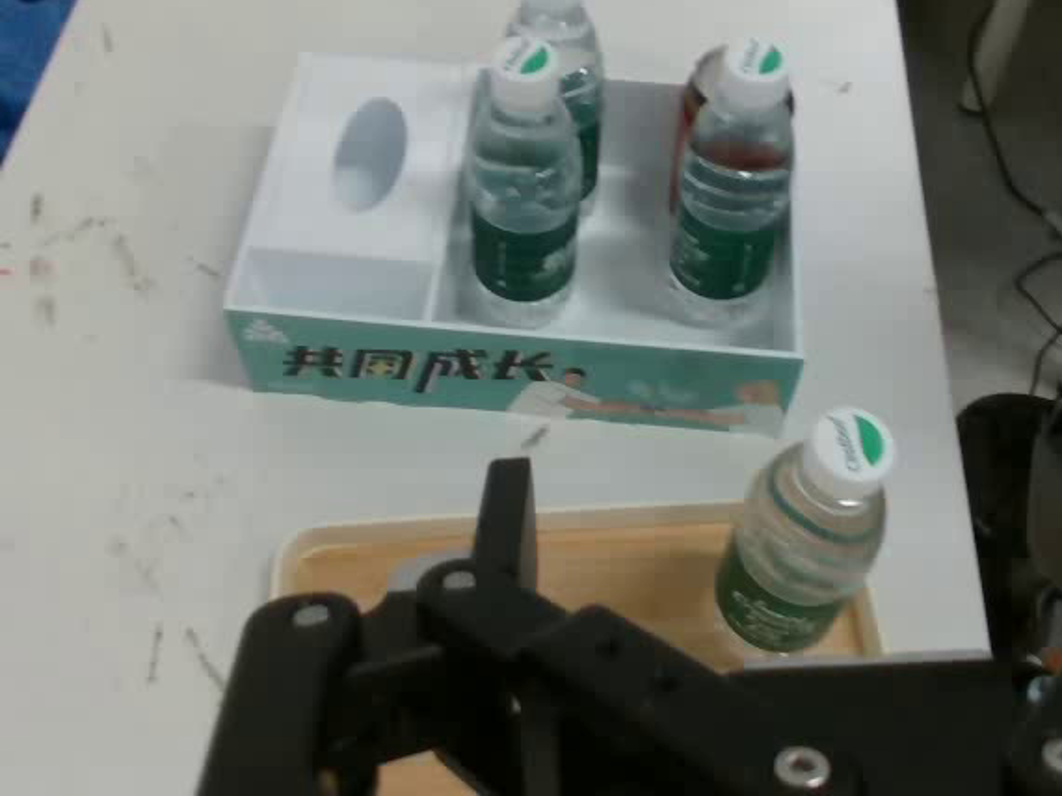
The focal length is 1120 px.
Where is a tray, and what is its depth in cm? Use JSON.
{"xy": [614, 562], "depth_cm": 58.1}
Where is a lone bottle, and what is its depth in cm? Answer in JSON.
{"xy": [809, 538], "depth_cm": 44.8}
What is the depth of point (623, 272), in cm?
68.9
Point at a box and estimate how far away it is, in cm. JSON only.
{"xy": [512, 371], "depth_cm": 59.9}
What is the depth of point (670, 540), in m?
0.592
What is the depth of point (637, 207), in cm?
71.8
